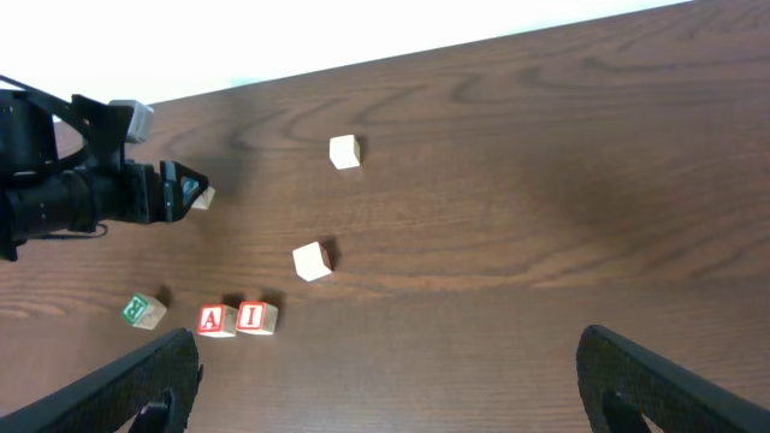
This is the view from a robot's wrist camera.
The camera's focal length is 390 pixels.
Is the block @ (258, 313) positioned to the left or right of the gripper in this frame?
left
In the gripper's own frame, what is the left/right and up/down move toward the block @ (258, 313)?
left by 13.3 centimetres, down by 19.7 centimetres
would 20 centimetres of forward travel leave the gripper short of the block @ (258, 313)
yes
